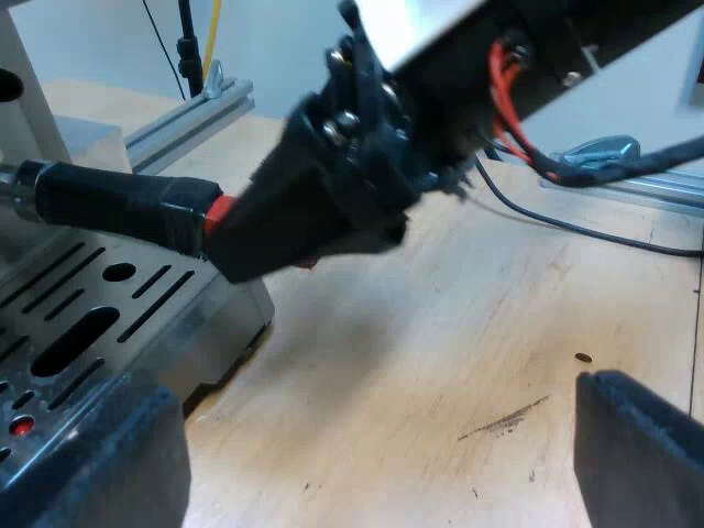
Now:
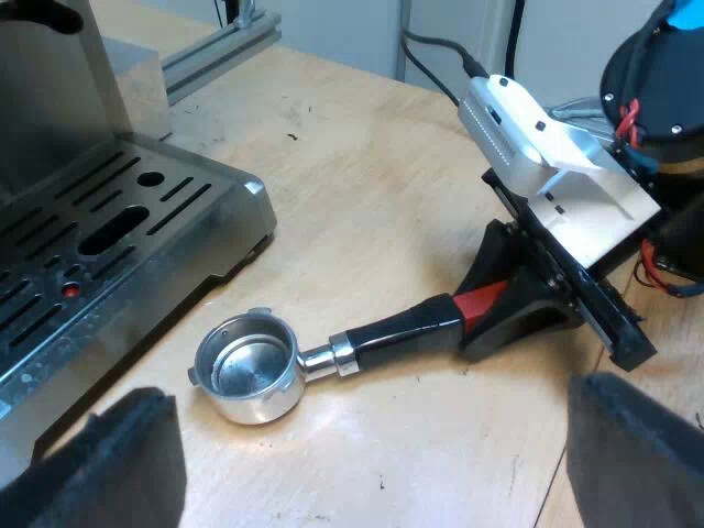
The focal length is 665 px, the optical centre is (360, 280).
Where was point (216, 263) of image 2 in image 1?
[206, 368]
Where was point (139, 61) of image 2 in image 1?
[98, 138]
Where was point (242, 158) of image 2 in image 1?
hidden
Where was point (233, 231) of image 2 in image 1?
[225, 326]
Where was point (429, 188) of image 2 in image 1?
[443, 252]
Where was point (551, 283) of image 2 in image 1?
moved
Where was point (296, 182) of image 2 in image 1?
hidden
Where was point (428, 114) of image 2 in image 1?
hidden
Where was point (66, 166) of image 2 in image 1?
[15, 266]
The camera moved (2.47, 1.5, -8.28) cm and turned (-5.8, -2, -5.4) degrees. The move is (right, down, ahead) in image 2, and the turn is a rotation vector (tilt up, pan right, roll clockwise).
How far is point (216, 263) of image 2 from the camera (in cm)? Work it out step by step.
Match in image 1: (206, 368)
Lens distortion: small
Corrected for the turn = (206, 368) rotated by (5.8, 2, 5.4) degrees = (227, 286)
Disparity in y = 286 - 263 = 23 px
Pixels from centre = 286 - 280 = 6 px
Depth = (focal length × move down - pixels from centre × move ahead) / disparity = (665 × 1.5 - 6 × (-8.28)) / 23 = (997.5 - (-49.68)) / 23 = 1047.18 / 23 = 45.5 cm
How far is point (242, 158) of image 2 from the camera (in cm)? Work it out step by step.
Match in image 1: hidden, so can't triangulate
Depth by eye ≈ 60.5 cm
